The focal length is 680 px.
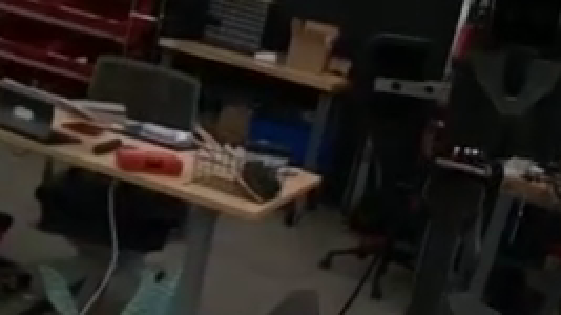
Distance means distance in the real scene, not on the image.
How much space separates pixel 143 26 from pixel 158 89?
212.0cm

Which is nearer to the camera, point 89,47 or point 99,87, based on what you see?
point 99,87

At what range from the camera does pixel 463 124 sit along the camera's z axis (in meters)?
0.408

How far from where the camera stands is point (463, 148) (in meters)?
0.407

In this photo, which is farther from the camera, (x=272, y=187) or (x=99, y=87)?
(x=99, y=87)

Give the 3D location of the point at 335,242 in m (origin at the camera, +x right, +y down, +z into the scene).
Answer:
(0.353, 0.547, 4.333)

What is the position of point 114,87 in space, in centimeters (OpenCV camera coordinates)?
(-68.6, -28.8, 290.7)

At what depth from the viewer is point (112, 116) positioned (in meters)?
2.636

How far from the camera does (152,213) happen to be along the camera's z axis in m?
2.539

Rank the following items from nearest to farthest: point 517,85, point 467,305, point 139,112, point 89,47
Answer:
point 467,305 < point 517,85 < point 139,112 < point 89,47

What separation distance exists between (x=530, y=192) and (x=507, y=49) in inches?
81.84

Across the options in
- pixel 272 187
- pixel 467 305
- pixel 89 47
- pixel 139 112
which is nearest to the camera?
pixel 467 305

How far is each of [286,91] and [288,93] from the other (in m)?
0.021

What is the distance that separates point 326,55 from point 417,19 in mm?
679

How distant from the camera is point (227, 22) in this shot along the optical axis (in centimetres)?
485.0

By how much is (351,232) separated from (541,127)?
13.767 ft

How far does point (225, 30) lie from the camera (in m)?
4.853

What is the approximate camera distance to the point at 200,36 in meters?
4.954

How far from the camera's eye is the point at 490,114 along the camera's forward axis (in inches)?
15.40

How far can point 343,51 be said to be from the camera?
15.838 feet

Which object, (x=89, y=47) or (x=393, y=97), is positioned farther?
(x=89, y=47)

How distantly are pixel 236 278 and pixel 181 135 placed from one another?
3.528 ft

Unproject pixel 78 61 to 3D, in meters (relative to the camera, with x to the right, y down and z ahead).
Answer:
(-1.367, -0.643, 4.781)
